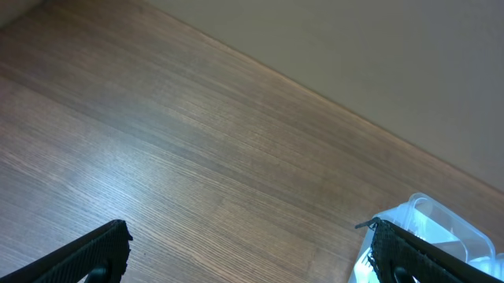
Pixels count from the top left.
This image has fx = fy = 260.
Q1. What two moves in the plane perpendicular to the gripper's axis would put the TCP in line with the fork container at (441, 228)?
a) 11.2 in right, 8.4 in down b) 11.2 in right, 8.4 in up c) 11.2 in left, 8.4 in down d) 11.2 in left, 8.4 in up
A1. a

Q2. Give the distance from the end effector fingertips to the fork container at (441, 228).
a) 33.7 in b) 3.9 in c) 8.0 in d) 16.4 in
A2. d

